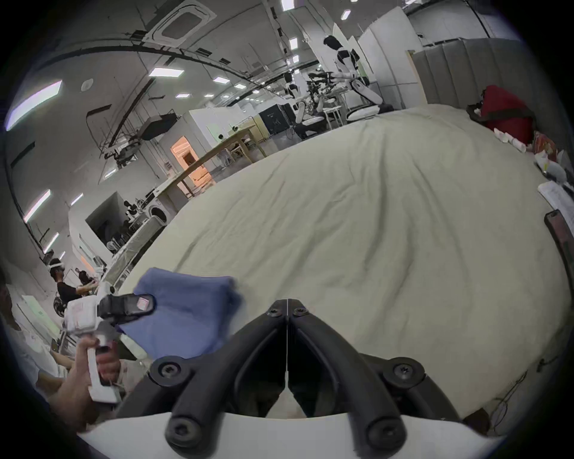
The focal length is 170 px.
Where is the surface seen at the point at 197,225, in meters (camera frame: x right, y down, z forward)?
(-0.367, -0.017, 0.632)

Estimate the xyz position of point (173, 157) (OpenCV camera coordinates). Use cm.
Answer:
(-531.1, -335.9, 633.6)

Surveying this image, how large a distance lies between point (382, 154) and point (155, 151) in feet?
29.225

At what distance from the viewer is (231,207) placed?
1.867 ft

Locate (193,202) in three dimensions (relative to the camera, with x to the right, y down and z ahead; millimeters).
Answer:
(-729, -210, 1187)

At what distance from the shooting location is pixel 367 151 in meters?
0.413

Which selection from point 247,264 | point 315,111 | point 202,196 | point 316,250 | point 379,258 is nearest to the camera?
point 379,258

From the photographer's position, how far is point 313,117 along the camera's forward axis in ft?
10.355

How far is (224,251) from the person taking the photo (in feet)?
1.161

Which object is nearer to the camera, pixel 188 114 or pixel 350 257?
pixel 350 257

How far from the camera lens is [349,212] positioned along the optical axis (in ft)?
0.864

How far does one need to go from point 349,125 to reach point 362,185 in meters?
0.711

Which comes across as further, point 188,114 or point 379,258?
point 188,114

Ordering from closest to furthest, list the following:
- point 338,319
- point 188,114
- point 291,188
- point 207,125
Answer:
1. point 338,319
2. point 291,188
3. point 188,114
4. point 207,125

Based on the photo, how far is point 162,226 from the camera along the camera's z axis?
1829 millimetres

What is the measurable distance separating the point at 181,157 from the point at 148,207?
5.702m

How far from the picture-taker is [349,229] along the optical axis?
0.774 feet

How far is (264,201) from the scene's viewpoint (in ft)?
1.510

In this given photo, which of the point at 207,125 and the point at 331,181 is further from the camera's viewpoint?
the point at 207,125

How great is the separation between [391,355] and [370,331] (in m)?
0.032

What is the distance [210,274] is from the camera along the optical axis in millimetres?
314

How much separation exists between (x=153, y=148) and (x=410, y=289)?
9102 millimetres

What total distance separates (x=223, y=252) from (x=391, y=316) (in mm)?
331
